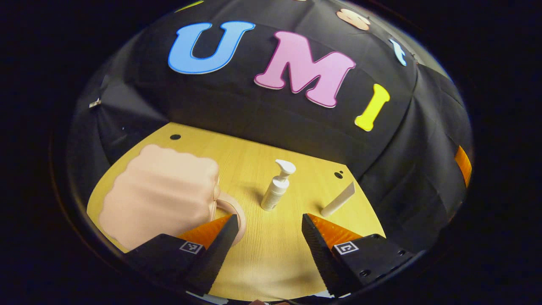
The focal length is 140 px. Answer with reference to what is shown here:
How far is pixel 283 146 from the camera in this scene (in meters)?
0.688

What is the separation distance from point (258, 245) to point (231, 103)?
1.864 feet

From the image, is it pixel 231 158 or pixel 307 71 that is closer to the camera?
pixel 307 71

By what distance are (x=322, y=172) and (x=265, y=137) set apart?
1.129 ft

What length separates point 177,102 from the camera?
1.581ft

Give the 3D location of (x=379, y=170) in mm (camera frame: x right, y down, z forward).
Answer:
(730, 116, 733)

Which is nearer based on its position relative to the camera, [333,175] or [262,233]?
[262,233]

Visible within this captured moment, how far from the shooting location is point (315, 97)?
1.590ft

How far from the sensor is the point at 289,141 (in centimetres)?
66.5

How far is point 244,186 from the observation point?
0.438m

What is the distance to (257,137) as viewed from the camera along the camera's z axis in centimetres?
65.1

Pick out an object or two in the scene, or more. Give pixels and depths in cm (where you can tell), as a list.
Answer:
- pale cream tube [338,199]: 35.8 cm
- white pump bottle [277,186]: 31.5 cm
- suitcase [159,195]
- tabletop [271,254]: 25.5 cm

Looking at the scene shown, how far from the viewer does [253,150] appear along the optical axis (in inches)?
25.03

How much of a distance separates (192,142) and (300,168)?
20.21 inches

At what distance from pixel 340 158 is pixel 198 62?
893mm

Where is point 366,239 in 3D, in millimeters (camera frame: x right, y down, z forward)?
(68, 70, 64)

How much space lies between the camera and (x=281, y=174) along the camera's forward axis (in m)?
0.306

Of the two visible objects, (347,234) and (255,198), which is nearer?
(347,234)
